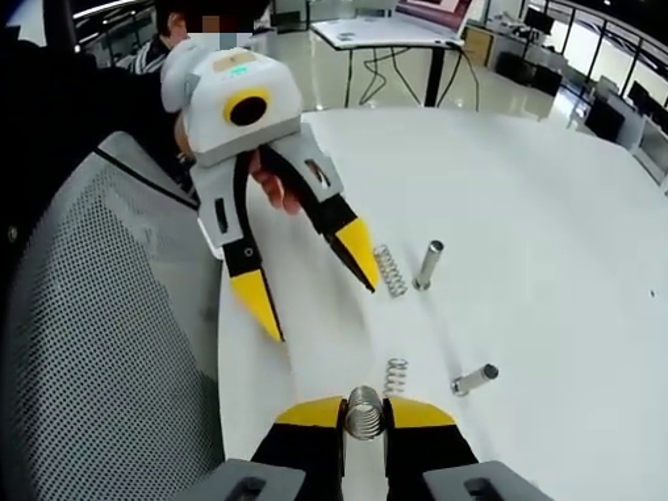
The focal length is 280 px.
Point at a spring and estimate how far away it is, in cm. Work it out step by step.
Pixel: (389, 272)
Endpoints: (377, 246), (401, 295)
Size in pixels = sqrt((401 - 377)^2 + (295 - 246)^2) = 55 px
Real size ≈ 5.4 cm
Distance from the camera = focal length * real size / size in pixels = 280 * 5.4 / 55 = 27.5 cm
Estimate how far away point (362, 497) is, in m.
0.158
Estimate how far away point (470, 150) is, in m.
0.399
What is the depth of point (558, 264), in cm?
27.5
